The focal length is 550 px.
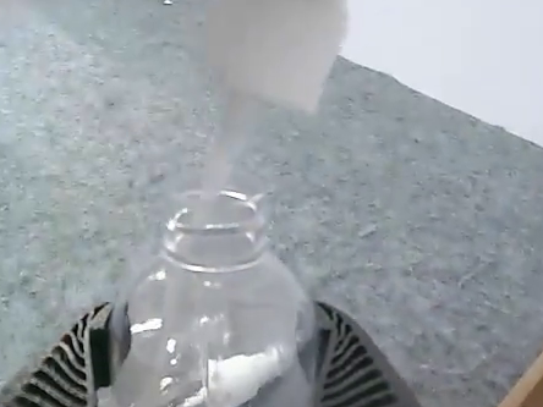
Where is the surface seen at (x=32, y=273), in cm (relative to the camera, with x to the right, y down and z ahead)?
(-12.2, 3.6, 27.6)

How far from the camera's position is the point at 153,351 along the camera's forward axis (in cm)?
11.1

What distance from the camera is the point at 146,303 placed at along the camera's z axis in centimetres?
11.7

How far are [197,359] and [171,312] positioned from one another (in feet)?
0.037

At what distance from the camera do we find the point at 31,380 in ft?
0.299

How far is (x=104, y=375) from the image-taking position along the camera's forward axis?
0.107 metres

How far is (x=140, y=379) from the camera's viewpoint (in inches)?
4.33

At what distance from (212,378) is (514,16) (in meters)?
0.396

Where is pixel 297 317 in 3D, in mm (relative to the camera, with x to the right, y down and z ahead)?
(6, 24, 117)

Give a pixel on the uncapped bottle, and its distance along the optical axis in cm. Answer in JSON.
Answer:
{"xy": [208, 320], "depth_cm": 11.4}

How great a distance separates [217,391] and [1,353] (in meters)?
0.176

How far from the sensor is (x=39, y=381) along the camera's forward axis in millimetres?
91

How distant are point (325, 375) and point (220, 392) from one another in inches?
0.92

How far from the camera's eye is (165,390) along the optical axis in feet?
0.364

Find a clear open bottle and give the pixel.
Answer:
(213,276)

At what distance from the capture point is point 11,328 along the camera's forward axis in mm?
253
